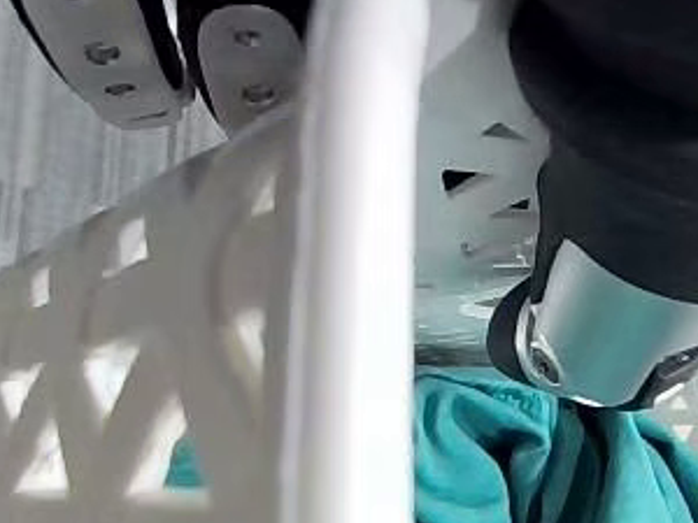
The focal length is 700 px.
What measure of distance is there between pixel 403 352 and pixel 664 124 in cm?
3.0

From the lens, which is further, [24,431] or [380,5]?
[24,431]

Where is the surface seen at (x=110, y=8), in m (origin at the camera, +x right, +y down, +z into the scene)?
(-0.034, -0.037, 0.103)

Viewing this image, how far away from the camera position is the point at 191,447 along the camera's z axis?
0.069 m

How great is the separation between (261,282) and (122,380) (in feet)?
0.103

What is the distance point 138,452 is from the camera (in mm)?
78

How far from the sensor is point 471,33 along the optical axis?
6.4 cm

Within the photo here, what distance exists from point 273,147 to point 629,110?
0.032m

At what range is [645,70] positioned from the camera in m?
0.056

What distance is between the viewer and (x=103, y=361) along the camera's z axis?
8.9 centimetres

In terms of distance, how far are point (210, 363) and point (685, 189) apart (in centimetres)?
4.7

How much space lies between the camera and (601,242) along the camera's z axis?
76mm

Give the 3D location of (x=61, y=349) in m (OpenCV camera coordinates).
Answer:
(-0.037, 0.011, 0.099)

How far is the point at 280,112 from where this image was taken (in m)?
0.067

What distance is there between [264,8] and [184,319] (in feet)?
0.159

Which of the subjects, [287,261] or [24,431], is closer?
[287,261]

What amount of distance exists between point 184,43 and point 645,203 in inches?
2.98

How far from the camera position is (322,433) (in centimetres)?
5.2

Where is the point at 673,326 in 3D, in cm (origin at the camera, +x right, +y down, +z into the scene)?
(4.0, 0.8, 8.6)

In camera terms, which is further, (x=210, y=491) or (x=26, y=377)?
(x=26, y=377)

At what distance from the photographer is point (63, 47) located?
0.368 ft
